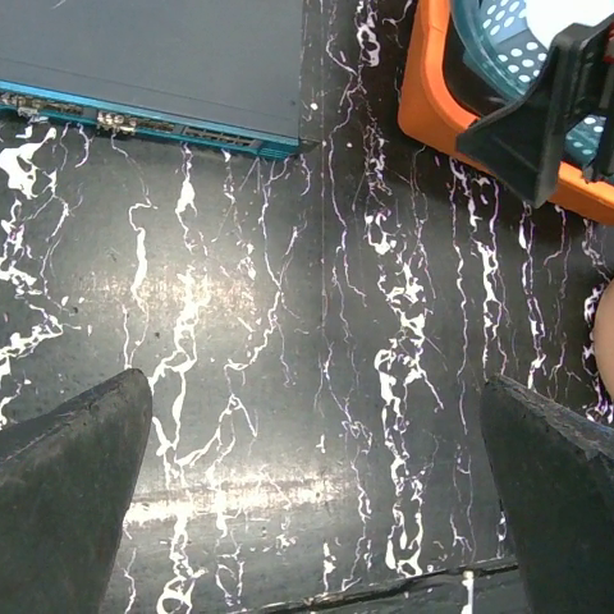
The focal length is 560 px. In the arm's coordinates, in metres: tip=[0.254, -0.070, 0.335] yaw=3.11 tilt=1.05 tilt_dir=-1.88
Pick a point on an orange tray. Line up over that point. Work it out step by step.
Orange tray: at (432, 118)
Spot straight below the gripper: (143, 374)
Offset right in the image ≈ 0.220 m
Offset up in the image ≈ 0.222 m
Image right, in the arm's axes = (cos(yaw), sin(yaw)) = (cos(3.11), sin(3.11)) = (-1.000, 0.032)
Image up, in the arm's axes = (-sin(yaw), cos(yaw)) = (-0.032, -1.000)
Move = offset right × image right + offset up × image up = 0.220 × (-1.000, 0.032) + 0.222 × (-0.032, -1.000) = (-0.227, -0.215) m
Target = tip + move = (0.254, -0.070) + (-0.227, -0.215) = (0.027, -0.285) m
Length of the move = √((-0.227)² + (-0.215)²) = 0.313 m
Lined up before moving (within 0.02 m)? 0.313 ≥ 0.02, so no
